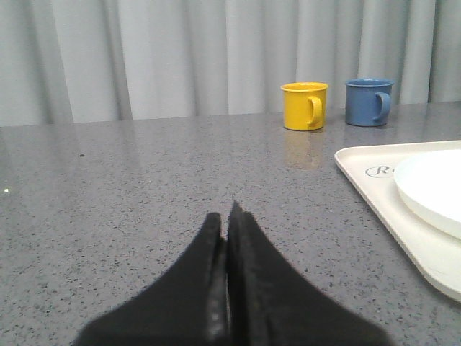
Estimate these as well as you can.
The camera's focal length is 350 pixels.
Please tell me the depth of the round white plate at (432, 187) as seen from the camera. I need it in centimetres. 35.2 cm
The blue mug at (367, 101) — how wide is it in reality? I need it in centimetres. 7.1 cm
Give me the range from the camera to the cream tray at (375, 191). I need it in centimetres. 35.5 cm
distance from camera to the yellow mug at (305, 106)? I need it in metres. 0.565 m
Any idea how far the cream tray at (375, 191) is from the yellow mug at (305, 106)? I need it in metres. 0.241 m
